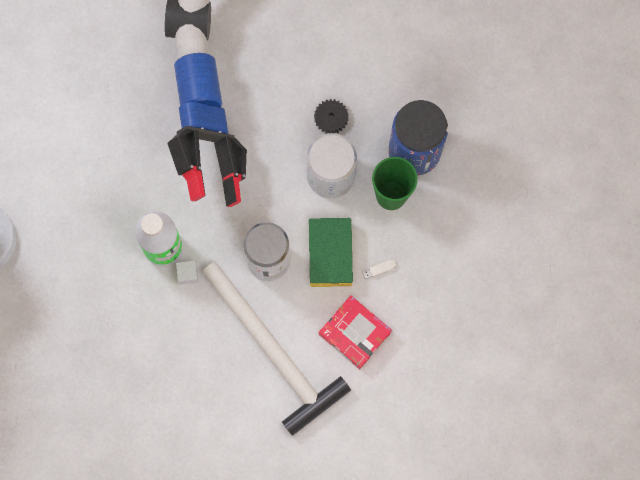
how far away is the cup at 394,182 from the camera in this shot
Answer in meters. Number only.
2.35
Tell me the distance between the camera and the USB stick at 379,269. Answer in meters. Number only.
2.32
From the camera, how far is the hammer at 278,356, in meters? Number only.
2.27
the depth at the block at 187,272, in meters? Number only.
2.30
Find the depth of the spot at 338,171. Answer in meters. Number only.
2.24
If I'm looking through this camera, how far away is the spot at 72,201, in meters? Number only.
2.35
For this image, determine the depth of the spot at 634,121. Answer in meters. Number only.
2.37
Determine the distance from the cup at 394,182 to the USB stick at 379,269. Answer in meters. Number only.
0.14
